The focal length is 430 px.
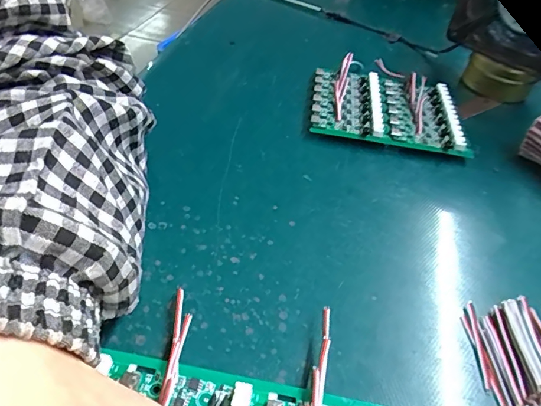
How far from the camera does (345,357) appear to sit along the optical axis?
0.210 m

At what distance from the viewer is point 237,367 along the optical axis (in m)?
0.201

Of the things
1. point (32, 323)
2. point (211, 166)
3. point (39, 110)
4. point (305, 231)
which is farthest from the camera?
point (211, 166)

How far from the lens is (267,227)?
265mm

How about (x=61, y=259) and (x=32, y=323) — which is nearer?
(x=32, y=323)

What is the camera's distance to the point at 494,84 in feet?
1.341

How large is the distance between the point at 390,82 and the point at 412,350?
262 mm

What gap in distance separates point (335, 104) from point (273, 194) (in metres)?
0.112

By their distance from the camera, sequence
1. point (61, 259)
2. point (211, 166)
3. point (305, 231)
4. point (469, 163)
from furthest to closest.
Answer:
1. point (469, 163)
2. point (211, 166)
3. point (305, 231)
4. point (61, 259)

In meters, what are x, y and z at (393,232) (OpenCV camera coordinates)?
(0.078, 0.018, 0.273)

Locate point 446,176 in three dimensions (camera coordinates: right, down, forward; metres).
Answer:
(0.134, -0.020, 0.328)

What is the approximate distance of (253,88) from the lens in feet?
1.265

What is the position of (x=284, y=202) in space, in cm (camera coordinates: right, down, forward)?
(0.9, -0.1, 28.2)

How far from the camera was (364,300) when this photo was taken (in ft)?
0.768

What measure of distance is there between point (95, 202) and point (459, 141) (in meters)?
0.275

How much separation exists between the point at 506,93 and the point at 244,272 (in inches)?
13.11

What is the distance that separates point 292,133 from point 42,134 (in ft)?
0.664

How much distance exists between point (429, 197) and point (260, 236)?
5.07 inches

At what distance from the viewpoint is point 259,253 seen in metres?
0.251

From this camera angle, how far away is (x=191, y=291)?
0.226 meters

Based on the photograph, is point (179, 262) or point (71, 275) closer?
point (71, 275)

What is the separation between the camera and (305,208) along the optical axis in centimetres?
28.1

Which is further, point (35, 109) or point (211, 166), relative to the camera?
point (211, 166)
